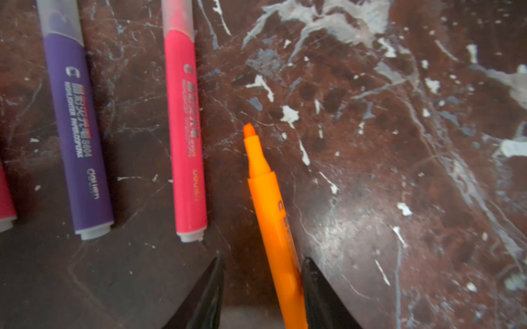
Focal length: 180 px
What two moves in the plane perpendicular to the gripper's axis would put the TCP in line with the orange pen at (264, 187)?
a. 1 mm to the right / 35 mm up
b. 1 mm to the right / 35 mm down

a. 1 mm to the right / 35 mm up

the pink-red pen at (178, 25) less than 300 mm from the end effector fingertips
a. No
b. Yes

b. Yes

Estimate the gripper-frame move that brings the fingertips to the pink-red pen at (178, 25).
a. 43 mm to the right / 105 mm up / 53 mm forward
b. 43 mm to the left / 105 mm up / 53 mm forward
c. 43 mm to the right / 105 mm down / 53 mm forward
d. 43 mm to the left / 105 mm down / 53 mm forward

b. 43 mm to the left / 105 mm up / 53 mm forward

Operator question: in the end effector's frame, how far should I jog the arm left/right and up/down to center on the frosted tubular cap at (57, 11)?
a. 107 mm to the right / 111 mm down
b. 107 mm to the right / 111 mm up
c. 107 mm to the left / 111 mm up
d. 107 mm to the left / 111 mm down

c. 107 mm to the left / 111 mm up

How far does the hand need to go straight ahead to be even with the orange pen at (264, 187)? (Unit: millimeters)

17 mm

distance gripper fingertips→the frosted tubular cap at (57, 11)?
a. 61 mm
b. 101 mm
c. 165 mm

c. 165 mm

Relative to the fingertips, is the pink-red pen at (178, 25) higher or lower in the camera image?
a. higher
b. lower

a. higher

